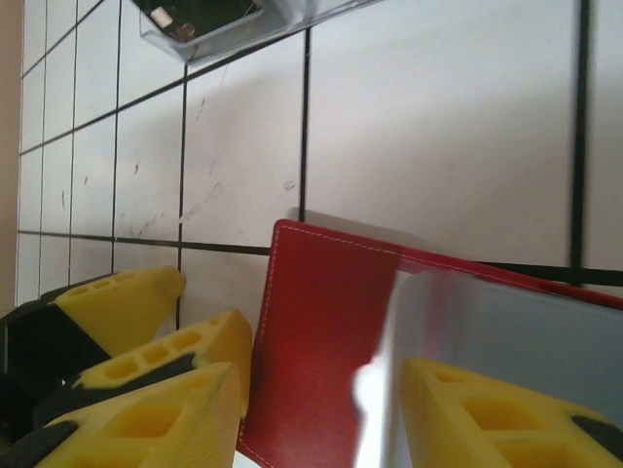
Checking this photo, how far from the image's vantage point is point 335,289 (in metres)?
0.144

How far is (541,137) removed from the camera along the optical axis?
0.107 metres

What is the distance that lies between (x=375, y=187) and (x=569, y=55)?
6.8 cm

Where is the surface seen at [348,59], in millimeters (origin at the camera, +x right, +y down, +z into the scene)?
(15, -71, 152)

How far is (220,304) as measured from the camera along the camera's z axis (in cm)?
20.5

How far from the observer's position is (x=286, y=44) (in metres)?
0.175

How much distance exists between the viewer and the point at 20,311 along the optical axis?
0.191m

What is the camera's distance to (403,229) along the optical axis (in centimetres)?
13.5

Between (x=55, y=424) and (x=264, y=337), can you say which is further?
(x=264, y=337)

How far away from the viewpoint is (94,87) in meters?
0.330

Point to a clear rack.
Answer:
[282,19]

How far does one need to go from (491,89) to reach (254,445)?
167 mm

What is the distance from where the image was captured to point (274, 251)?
165mm

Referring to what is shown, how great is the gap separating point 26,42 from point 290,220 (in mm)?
535

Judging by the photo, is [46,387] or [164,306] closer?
[46,387]

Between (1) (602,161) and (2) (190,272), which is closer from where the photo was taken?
(1) (602,161)

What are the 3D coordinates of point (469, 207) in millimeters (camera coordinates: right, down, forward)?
(50, -10, 120)

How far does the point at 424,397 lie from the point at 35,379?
16.7 cm
